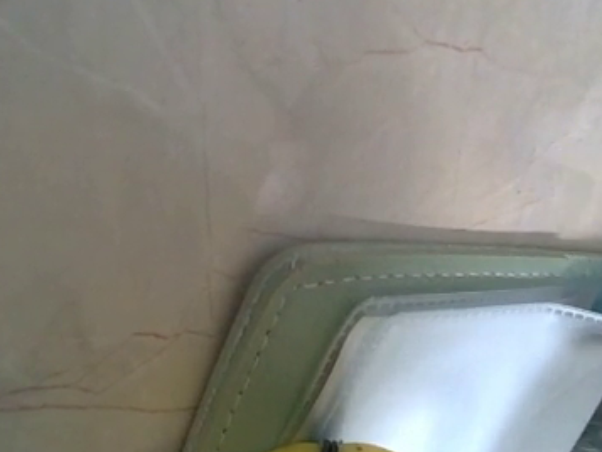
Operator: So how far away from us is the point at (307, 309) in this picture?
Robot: approx. 7.7 cm
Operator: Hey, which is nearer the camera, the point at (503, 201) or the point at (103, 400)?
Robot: the point at (103, 400)
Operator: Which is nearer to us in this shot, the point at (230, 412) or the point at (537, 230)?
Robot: the point at (230, 412)
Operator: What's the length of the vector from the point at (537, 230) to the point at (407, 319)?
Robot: approx. 2.9 cm
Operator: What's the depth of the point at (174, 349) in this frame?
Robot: approx. 7.2 cm
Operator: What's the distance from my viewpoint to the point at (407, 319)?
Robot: approx. 8.7 cm
